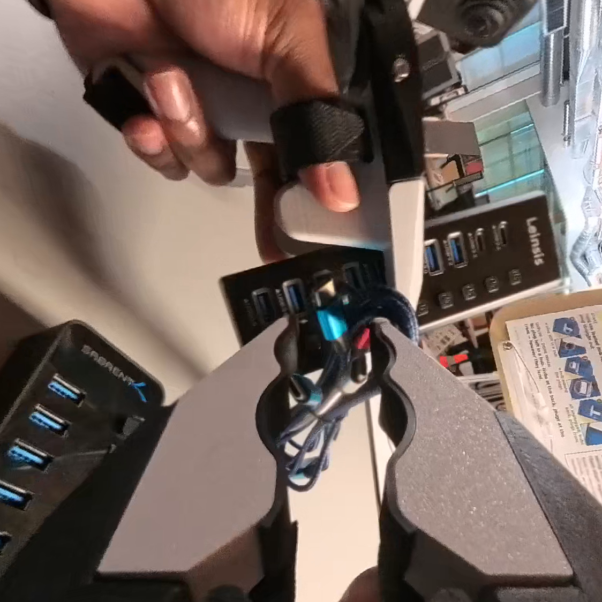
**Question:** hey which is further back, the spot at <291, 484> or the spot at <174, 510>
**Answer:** the spot at <291, 484>

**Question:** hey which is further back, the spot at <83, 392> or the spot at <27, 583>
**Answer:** the spot at <83, 392>

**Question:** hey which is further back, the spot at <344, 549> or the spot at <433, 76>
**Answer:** the spot at <433, 76>

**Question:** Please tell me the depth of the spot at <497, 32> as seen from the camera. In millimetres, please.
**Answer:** approx. 230 mm

